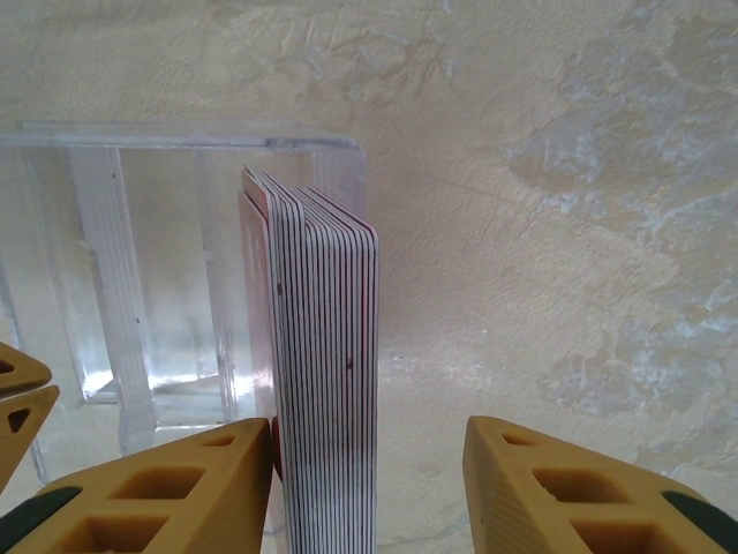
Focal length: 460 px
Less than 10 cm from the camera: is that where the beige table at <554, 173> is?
no
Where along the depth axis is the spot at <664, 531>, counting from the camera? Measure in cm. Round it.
approx. 6 cm
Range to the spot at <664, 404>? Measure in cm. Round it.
approx. 17 cm
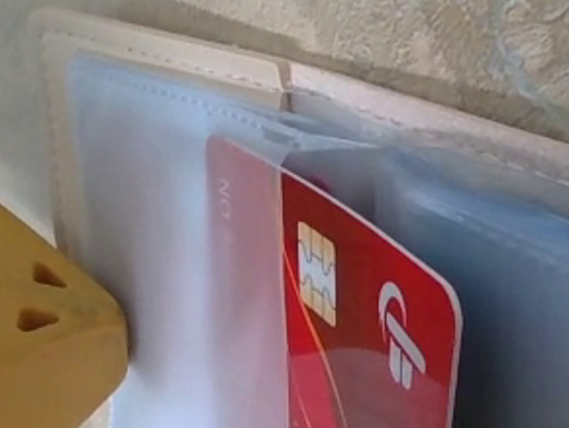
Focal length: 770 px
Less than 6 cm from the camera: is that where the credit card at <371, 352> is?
no
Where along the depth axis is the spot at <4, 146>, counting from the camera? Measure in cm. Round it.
approx. 18 cm
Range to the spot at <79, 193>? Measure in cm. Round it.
approx. 14 cm
